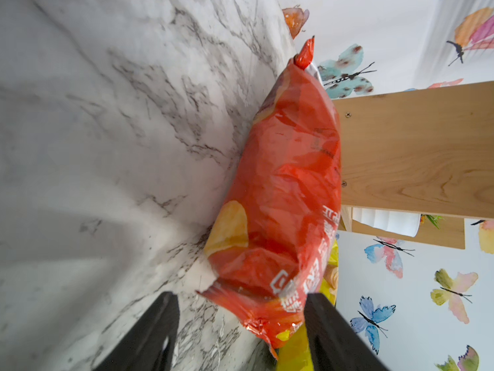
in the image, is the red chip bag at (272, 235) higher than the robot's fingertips Yes.
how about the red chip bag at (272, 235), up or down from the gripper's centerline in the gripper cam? Up.
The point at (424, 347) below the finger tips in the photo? Yes.
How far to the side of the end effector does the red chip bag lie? Right by 15 mm.
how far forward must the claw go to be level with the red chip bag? ~21 mm.
